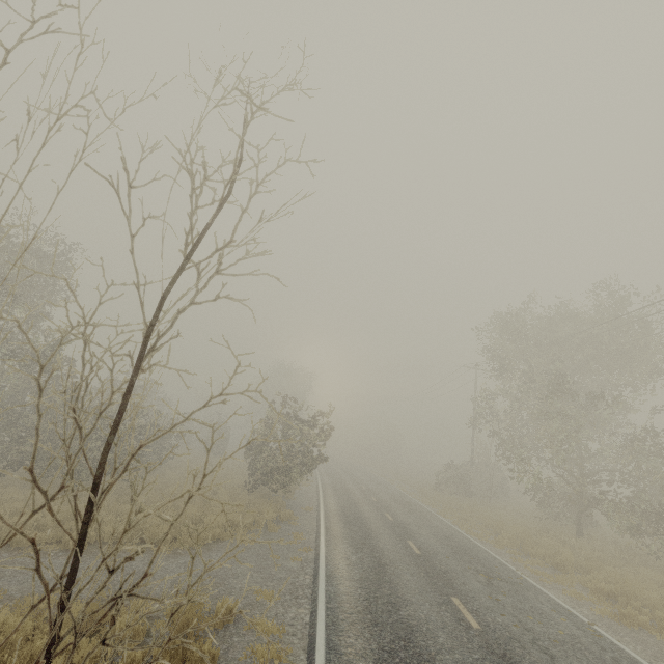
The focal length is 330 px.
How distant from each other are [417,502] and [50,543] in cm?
2109

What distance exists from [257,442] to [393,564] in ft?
36.5

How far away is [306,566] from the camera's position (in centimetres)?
1062

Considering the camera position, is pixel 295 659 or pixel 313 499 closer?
pixel 295 659

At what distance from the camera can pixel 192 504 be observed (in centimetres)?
1541

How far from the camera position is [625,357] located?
17.9 metres

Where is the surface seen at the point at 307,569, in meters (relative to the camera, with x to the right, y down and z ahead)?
(-0.77, 7.47, 10.46)

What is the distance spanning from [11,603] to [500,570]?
14.2 m

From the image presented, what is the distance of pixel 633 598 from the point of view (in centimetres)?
1080

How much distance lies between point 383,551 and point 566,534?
1323cm

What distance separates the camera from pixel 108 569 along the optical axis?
11.5ft

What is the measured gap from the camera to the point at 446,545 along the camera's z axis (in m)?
14.1

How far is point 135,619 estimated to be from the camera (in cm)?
685

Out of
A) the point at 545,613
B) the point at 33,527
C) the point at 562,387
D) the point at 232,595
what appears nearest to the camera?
the point at 232,595

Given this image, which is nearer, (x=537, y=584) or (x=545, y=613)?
(x=545, y=613)

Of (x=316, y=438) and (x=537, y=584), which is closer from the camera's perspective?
(x=537, y=584)

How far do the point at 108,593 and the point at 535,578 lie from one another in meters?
13.8

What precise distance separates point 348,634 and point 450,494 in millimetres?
25736

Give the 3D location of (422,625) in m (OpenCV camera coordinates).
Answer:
(2.07, 6.67, 7.56)

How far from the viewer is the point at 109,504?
1337cm

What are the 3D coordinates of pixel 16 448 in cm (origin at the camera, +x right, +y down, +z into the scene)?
(-1467, 542, 1542)

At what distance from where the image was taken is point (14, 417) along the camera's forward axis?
17078mm

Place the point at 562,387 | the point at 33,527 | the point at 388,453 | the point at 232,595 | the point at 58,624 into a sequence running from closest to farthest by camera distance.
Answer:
the point at 58,624
the point at 232,595
the point at 33,527
the point at 562,387
the point at 388,453
